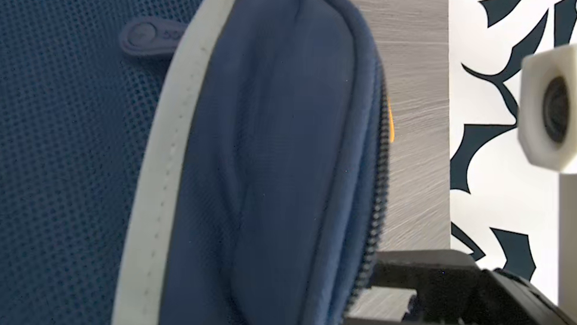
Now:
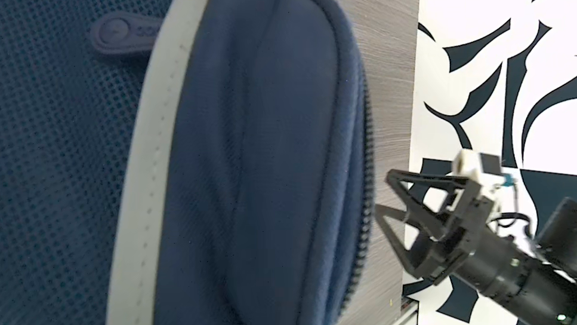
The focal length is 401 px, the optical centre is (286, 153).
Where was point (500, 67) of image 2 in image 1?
[547, 14]
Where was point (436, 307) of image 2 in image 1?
hidden
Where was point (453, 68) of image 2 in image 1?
[491, 22]
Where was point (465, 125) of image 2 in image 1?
[509, 84]
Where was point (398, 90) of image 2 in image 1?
[431, 54]
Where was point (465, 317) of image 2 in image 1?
hidden
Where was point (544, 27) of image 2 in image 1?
out of view
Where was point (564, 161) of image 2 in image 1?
out of view
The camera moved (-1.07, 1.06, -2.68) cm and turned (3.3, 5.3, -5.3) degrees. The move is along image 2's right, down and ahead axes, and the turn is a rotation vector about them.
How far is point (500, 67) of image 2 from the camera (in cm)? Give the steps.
Match in image 1: (547, 14)
Lens distortion: small, but non-square pixels can throw off triangulation
Depth ~ 65.7 cm
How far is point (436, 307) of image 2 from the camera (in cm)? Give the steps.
Match in image 1: hidden, so can't triangulate
Depth ~ 74.3 cm
